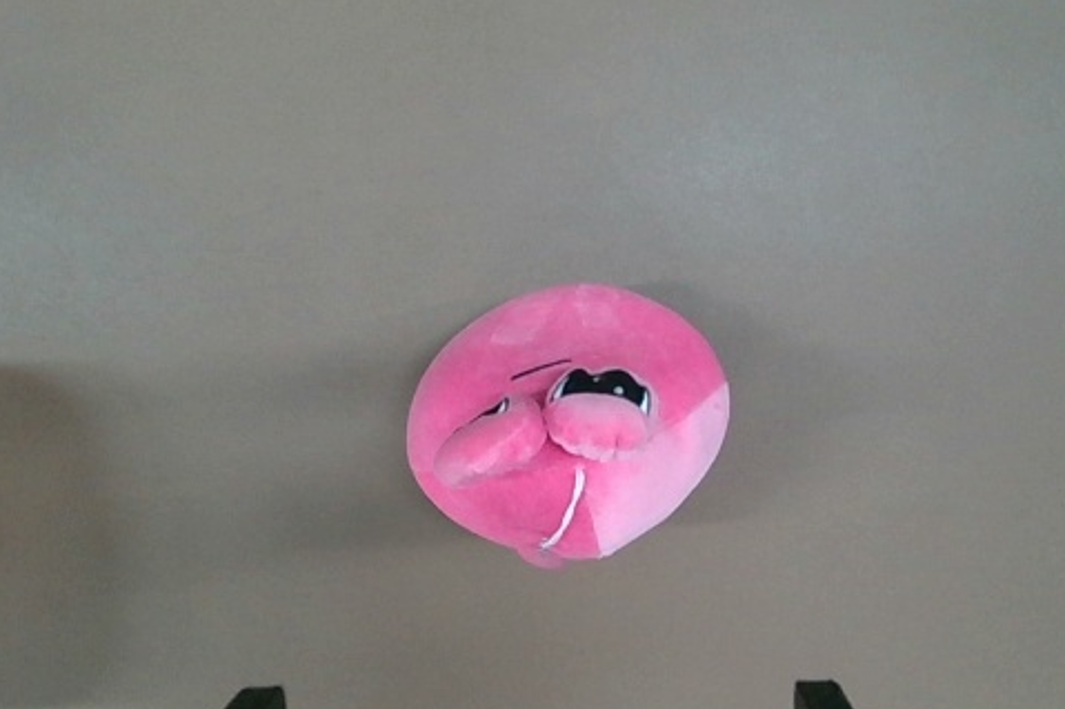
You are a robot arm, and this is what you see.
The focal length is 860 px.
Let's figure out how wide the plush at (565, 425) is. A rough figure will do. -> Maybe 17 cm.
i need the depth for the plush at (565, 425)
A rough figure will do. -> Roughly 41 cm from the viewpoint.
